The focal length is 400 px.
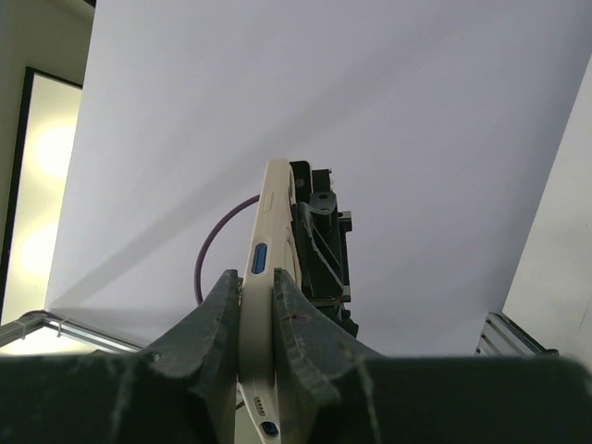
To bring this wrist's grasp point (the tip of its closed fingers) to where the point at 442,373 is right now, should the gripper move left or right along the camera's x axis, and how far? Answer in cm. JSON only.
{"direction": "right", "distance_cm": 2.6}

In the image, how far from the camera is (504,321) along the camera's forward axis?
704mm

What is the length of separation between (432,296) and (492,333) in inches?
4.51

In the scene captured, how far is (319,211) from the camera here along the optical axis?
0.31 meters

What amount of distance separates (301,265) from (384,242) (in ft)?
1.80

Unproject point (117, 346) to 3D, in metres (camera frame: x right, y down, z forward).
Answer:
(-0.397, 0.277, 0.854)

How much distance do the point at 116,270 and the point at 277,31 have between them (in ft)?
2.03

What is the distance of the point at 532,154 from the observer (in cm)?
73.0

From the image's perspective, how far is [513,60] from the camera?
72.4cm

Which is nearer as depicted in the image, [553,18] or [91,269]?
[553,18]

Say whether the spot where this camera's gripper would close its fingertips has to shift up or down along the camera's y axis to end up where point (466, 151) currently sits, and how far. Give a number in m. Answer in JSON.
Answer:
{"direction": "up", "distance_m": 0.147}

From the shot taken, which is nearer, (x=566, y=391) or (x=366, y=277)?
(x=566, y=391)

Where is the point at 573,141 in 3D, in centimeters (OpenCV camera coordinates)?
(42.0, -12.1, 63.9)

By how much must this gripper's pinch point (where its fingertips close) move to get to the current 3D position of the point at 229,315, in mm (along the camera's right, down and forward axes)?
(-3, 4, -52)

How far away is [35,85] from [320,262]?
277.2 centimetres

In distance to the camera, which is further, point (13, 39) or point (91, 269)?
point (13, 39)

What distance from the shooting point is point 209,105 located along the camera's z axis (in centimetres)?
81.9

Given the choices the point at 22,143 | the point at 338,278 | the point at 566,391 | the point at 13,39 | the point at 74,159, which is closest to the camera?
the point at 566,391

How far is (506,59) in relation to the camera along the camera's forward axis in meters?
0.73

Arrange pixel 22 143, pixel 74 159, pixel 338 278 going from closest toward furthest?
pixel 338 278 < pixel 74 159 < pixel 22 143

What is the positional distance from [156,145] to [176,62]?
0.18 m

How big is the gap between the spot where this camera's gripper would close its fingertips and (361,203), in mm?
653

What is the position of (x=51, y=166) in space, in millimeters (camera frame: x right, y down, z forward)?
(-1502, -338, 2322)

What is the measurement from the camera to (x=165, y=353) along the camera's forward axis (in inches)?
2.75

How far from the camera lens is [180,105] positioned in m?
0.83

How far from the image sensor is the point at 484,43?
73.1 cm

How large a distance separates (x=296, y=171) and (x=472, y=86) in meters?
0.52
